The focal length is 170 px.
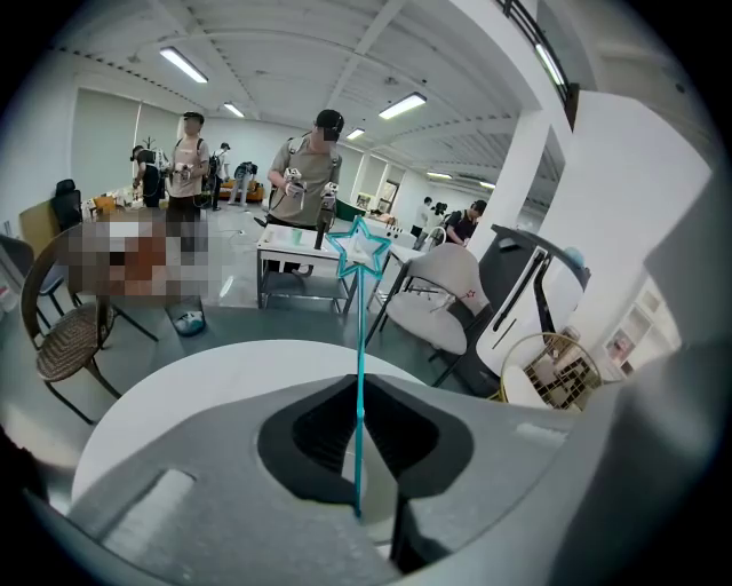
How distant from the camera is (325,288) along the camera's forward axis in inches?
52.63

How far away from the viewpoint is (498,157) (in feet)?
7.855

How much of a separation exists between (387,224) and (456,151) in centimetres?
245.3

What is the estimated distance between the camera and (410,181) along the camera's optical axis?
465.0 centimetres

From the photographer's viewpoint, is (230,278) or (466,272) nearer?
(466,272)

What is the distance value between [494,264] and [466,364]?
73.4 centimetres

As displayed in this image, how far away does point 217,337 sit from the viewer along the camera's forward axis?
825 mm

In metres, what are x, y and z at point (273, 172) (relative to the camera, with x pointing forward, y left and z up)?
(1.018, 0.632, 0.847)

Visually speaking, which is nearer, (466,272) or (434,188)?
(466,272)

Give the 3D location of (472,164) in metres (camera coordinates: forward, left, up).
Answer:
(3.305, -2.760, 3.149)

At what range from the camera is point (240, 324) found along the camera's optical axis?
38.09 inches

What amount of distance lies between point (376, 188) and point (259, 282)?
5157 mm

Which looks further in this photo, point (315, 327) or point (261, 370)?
point (315, 327)

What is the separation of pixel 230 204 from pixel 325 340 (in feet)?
17.099

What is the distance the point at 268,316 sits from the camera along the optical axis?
110.7 cm

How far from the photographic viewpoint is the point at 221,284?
5.020 ft

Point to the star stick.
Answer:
[360,345]

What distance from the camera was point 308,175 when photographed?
42.28 inches
